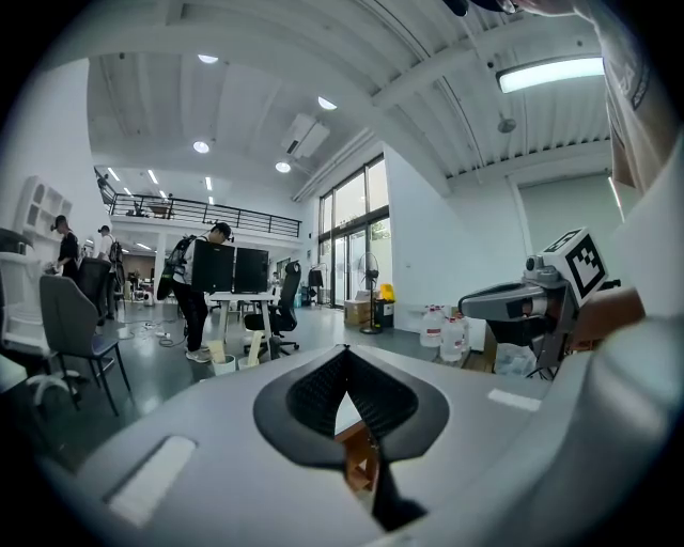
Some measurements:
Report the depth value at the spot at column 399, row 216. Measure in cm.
316.9 cm

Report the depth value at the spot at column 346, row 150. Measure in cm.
410.1 cm

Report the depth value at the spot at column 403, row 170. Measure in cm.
308.8 cm

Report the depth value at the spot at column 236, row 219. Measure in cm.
525.5 cm

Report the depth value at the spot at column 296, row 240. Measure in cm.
655.1 cm

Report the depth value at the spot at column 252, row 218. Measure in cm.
563.6 cm

